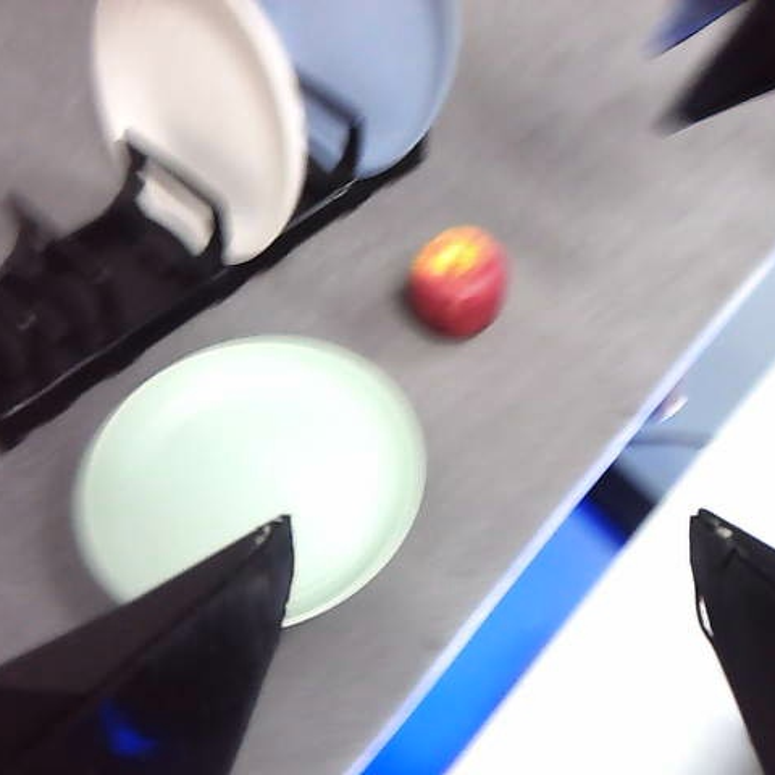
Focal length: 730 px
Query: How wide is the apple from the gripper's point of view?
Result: ~7.1 cm.
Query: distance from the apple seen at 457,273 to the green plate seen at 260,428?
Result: ~17.2 cm.
